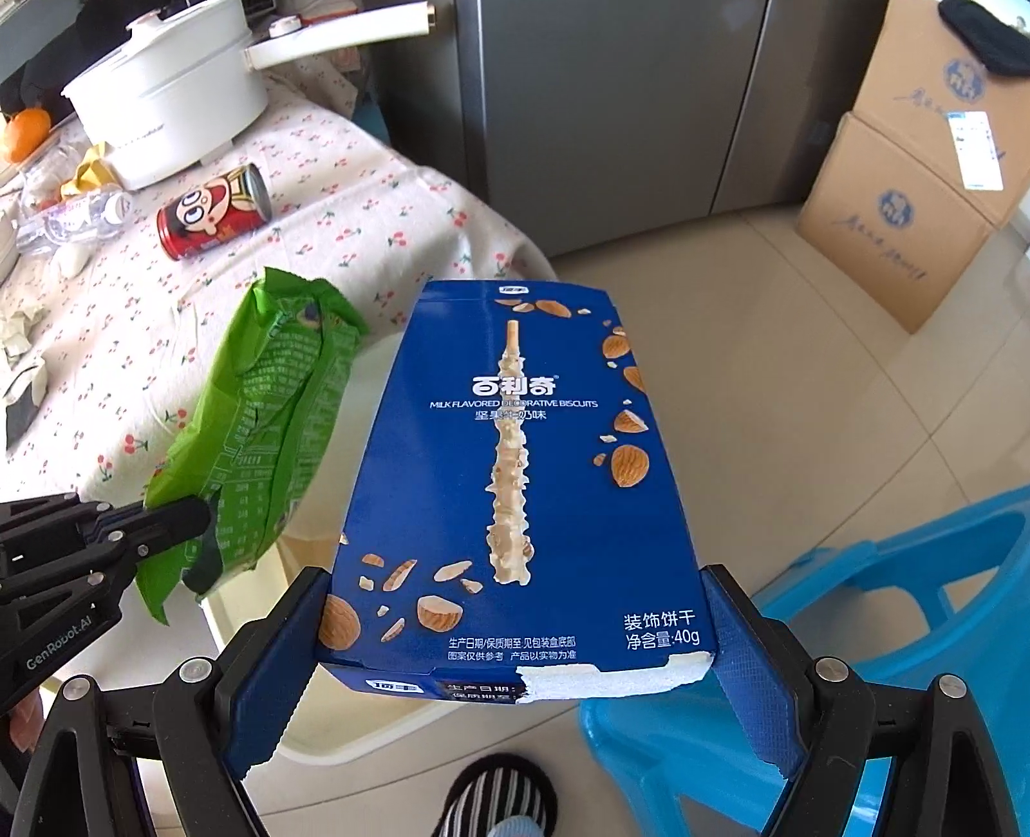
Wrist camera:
Side to side, the width of the flat blue biscuit box is about 92 mm.
In camera coordinates, the striped slipper has a depth of 318 mm.
In camera coordinates, the flat blue biscuit box has a depth of 132 mm.
